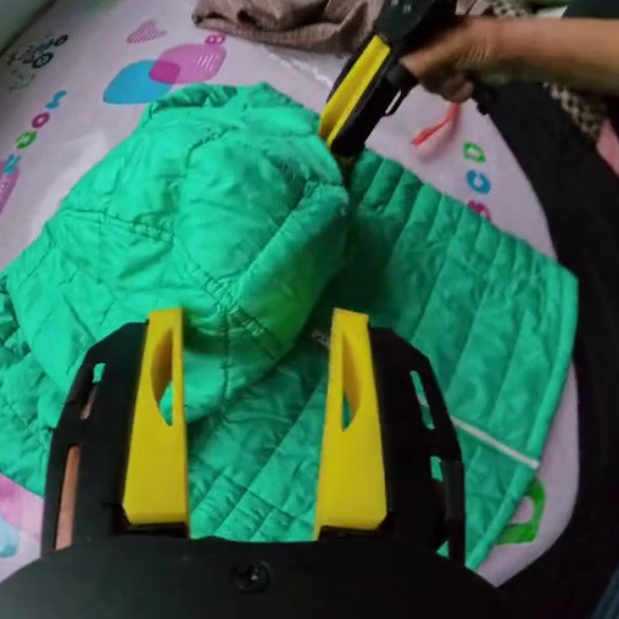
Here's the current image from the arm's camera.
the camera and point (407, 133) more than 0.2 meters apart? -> yes
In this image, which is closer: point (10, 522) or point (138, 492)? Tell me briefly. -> Measured from the camera, the closer of point (10, 522) and point (138, 492) is point (138, 492).
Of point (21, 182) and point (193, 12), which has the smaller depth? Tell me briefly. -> In the comparison between point (21, 182) and point (193, 12), the closer to the camera is point (21, 182).
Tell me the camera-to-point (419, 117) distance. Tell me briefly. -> The distance between the lens and point (419, 117) is 0.419 meters.
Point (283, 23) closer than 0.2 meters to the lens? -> no
